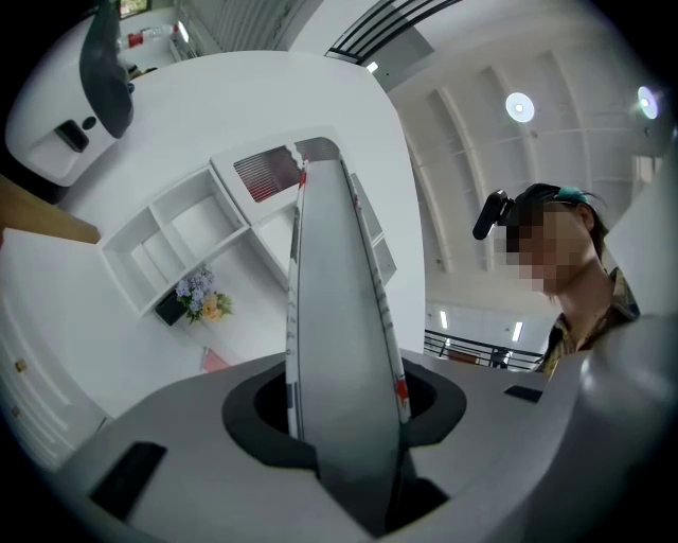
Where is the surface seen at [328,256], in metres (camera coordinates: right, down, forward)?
(-0.007, -0.009, 0.093)

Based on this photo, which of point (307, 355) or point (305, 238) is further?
point (305, 238)

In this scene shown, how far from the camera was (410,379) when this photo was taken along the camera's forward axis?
6.7 cm

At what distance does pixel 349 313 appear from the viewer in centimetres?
7.9

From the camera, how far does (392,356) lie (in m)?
0.069

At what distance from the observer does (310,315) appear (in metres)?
0.077

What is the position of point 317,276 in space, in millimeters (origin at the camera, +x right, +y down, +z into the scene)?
(-13, 3, 87)

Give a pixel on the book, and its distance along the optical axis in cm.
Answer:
(339, 318), 7.8 cm

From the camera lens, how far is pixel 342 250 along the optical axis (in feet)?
0.311

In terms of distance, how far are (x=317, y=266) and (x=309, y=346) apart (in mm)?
42

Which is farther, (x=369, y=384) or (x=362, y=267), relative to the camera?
(x=362, y=267)

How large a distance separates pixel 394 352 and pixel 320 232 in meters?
0.079

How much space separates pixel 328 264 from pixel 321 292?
1.7cm

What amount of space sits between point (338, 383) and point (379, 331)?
0.031 m

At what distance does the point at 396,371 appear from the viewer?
2.60 inches

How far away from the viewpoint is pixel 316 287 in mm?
84

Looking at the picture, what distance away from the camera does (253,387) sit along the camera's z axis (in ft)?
0.187
